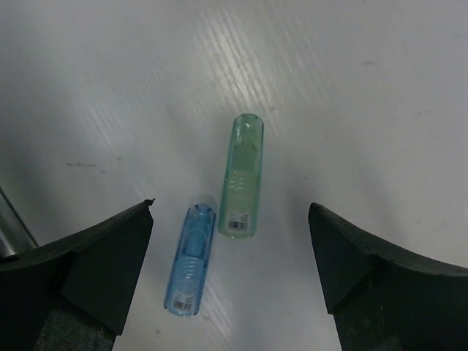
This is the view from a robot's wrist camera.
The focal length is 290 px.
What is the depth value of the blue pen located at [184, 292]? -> Approx. 204 millimetres
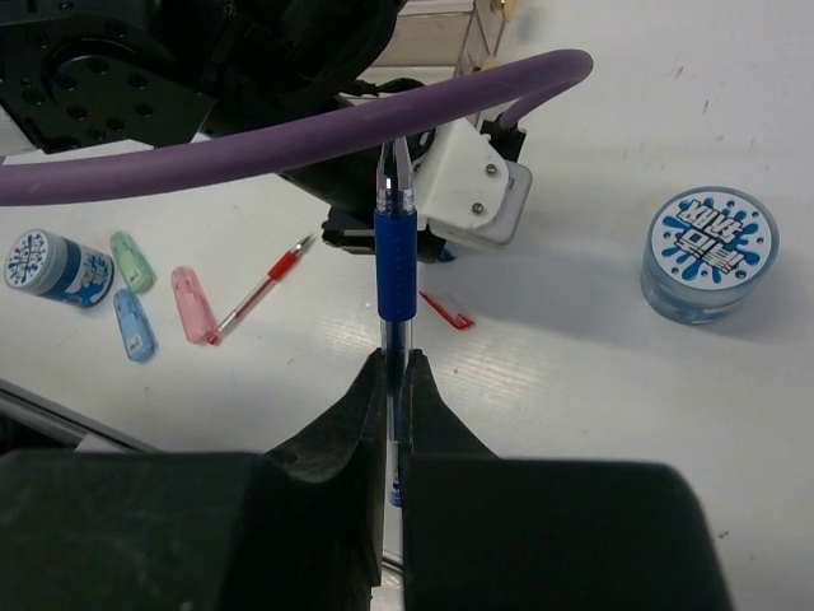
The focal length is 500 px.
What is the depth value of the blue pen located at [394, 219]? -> Approx. 115 millimetres
